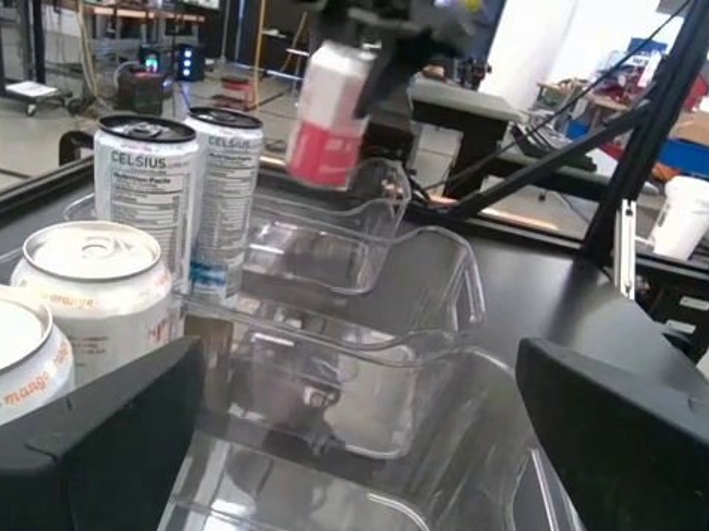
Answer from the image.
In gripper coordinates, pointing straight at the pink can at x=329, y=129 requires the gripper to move up.
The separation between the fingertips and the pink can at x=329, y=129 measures 34.0 cm.
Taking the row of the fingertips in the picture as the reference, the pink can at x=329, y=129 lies above it.
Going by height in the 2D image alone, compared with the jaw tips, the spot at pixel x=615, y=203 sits higher.
